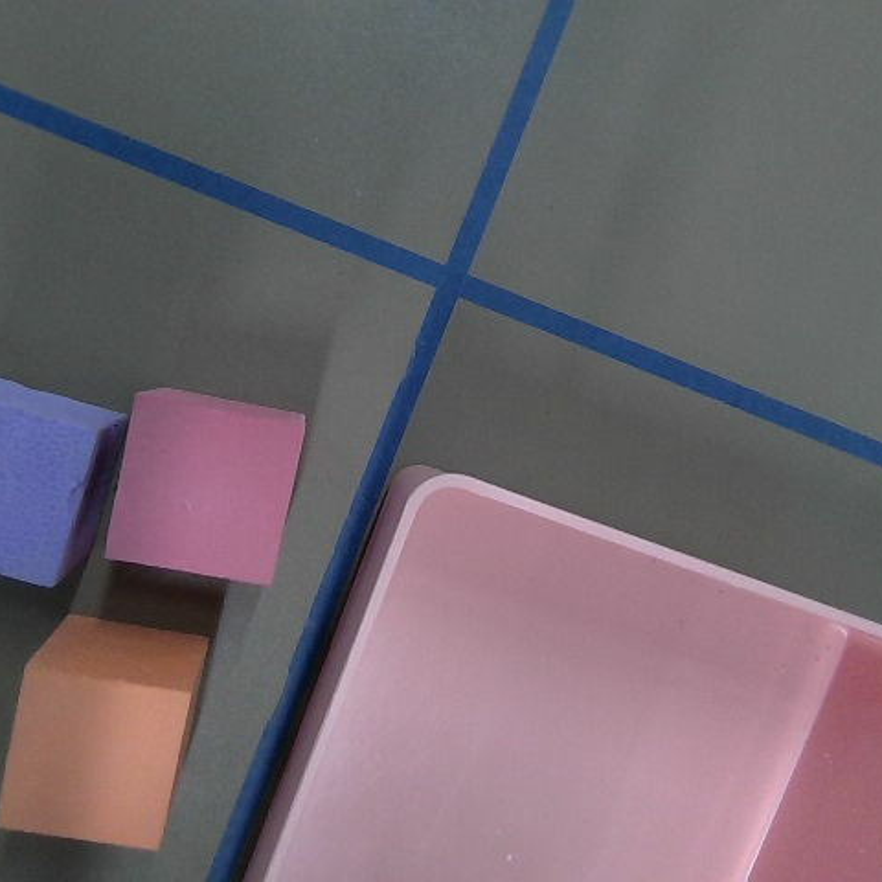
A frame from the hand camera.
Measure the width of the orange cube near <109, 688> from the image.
Around 2.4 inches

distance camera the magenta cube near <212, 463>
Around 11.7 inches

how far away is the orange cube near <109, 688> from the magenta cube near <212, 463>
Around 3.5 inches

